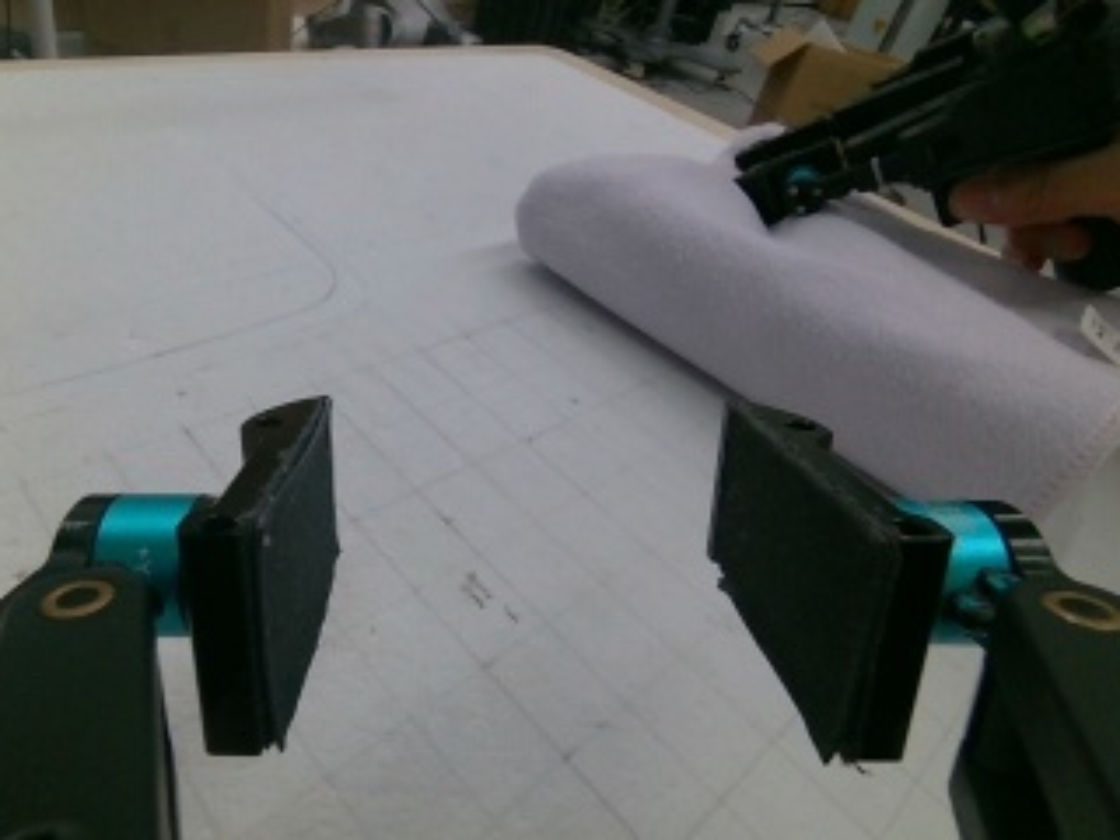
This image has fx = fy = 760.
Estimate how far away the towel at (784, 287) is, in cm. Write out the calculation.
Physical size: about 18.5 cm
Endpoints: (541, 177), (1118, 439)
Size in the image = sqrt((1118 - 541)^2 + (439 - 177)^2) = 634 px
Distance from the camera = focal length * physical size / size in the image = 760 * 18.5 / 634 = 22.2 cm
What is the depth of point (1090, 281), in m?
0.291
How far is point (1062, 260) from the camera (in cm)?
29.2
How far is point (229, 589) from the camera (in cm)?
7.0
